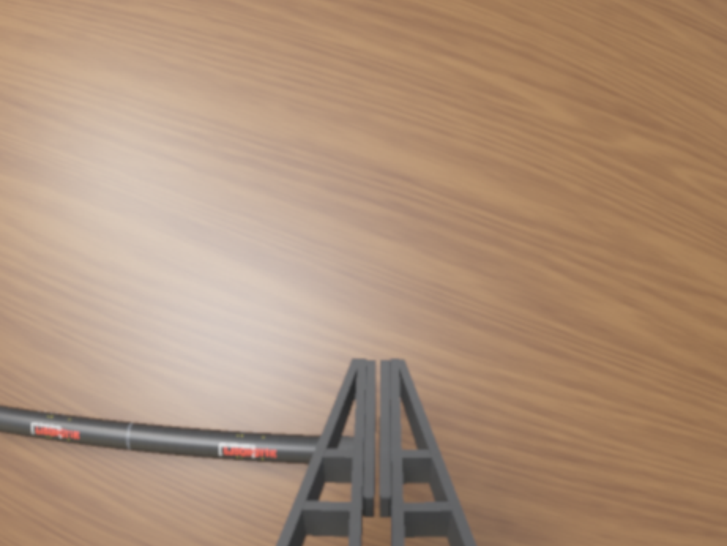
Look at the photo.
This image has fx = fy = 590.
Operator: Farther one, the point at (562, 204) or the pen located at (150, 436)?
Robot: point at (562, 204)
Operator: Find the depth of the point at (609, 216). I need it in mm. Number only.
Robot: 216
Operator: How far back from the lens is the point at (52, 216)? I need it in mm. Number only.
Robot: 199
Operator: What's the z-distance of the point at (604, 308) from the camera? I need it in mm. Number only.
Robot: 207
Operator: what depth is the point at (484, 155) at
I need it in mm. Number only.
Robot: 218
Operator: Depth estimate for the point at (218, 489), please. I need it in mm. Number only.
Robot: 182
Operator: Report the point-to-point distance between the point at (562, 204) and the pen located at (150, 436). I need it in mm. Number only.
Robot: 167
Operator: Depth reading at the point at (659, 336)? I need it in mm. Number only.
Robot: 206
